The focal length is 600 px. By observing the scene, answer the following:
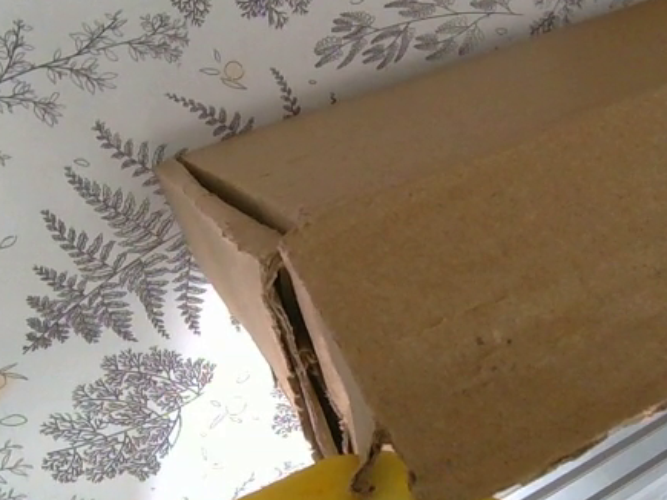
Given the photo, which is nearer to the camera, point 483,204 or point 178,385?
point 483,204

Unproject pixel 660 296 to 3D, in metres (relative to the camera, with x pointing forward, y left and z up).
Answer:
(0.083, -0.047, -0.007)

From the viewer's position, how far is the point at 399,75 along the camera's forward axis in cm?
27.0

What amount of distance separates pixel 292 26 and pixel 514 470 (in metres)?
0.216

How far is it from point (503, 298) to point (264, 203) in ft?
0.161

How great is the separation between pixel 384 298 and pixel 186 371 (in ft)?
0.631

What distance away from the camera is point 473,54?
0.930 ft

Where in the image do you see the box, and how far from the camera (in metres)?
(578, 236), 0.089 metres

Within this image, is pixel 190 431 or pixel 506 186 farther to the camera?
pixel 190 431

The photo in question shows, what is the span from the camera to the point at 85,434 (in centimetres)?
24.4

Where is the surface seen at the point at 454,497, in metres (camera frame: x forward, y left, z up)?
(0.073, -0.015, -0.031)

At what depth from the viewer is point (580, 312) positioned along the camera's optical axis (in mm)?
82

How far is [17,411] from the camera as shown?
23.2 centimetres

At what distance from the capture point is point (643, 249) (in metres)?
0.088

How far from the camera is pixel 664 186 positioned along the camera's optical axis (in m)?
0.095

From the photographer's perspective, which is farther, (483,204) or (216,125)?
(216,125)

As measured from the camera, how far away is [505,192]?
94 mm

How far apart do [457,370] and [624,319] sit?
1.00 inches
